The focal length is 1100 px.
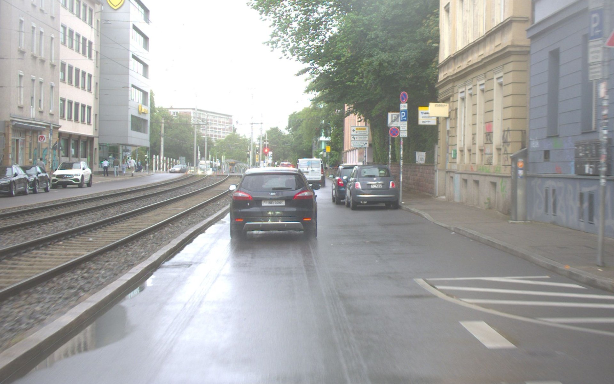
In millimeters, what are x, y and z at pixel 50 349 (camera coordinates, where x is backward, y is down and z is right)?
(-9056, 1323, -2108)

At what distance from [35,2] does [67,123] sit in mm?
12108

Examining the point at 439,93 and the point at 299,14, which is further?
the point at 299,14

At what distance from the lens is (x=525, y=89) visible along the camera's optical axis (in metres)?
29.5

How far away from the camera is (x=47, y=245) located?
64.7ft

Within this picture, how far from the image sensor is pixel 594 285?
13764 millimetres

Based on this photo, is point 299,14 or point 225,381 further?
point 299,14

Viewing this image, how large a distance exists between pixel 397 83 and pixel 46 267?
30634mm

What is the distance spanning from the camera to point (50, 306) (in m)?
11.6

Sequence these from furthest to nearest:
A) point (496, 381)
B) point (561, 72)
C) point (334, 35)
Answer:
point (334, 35) → point (561, 72) → point (496, 381)

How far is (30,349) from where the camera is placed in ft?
28.6

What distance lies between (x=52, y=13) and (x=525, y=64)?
166ft

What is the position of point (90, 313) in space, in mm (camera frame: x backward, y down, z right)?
(-11005, 1252, -2152)

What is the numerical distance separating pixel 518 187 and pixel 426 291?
54.2 ft

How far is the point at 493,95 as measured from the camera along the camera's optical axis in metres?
34.9

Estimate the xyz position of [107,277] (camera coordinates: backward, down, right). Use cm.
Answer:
(-1476, 120, -265)

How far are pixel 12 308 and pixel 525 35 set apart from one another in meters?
20.8

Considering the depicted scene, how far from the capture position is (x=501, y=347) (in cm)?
952

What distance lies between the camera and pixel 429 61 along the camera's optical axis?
45.2m

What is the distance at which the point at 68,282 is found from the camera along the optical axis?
13934mm

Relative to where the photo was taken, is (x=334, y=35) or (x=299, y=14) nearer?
(x=299, y=14)

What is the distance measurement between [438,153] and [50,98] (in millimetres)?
34140

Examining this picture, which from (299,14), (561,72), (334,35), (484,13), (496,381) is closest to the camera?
(496,381)
